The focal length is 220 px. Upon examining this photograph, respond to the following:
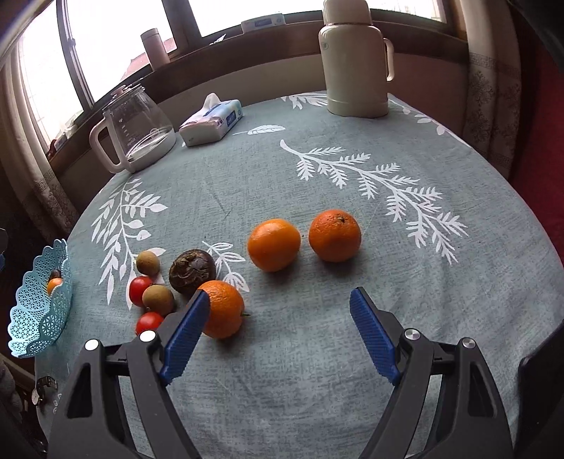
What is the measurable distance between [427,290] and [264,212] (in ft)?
0.539

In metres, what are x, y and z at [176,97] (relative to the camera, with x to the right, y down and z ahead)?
(-0.331, -0.433, 0.540)

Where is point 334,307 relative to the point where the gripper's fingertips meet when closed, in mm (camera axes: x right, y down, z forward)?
(36, 15, 11)

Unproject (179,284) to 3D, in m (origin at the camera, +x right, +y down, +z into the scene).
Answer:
(-0.082, 0.042, 0.161)

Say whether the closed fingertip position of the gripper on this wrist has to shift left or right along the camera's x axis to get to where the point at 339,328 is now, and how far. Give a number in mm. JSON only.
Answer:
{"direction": "right", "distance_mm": 38}

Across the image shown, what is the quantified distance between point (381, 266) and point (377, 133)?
228 millimetres

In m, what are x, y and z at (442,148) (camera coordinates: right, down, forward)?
(0.230, -0.120, 0.227)

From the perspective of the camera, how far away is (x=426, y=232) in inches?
6.23

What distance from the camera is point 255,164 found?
0.928ft

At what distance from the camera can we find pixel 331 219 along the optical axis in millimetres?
151

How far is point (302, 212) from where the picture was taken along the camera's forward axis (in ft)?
0.676

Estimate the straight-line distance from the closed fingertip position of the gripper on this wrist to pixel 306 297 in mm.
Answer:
29

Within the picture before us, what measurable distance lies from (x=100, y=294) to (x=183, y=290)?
14.9cm

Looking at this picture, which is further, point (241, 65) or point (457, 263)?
point (241, 65)

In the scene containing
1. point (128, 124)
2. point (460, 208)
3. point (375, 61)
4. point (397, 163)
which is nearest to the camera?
point (460, 208)

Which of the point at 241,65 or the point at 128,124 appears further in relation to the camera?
the point at 241,65

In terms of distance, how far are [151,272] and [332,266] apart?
6.77 inches

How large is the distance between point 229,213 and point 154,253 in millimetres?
98

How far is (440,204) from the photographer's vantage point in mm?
173

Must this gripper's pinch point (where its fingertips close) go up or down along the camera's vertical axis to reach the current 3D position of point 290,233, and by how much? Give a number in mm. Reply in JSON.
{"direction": "up", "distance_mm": 36}

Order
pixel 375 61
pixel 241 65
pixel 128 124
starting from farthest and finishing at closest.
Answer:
pixel 241 65 > pixel 128 124 > pixel 375 61

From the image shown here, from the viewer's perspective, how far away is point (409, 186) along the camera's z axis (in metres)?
0.198

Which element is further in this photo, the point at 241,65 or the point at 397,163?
the point at 241,65

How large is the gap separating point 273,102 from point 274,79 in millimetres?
163

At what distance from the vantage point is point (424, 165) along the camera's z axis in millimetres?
214

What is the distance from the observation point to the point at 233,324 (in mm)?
129

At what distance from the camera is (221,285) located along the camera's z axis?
138 millimetres
